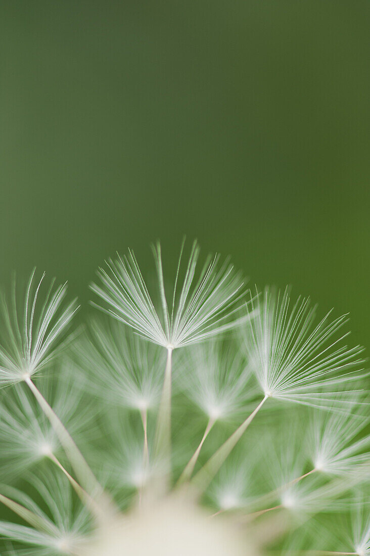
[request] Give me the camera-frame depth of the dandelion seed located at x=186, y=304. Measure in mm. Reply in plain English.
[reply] About 58 millimeters.
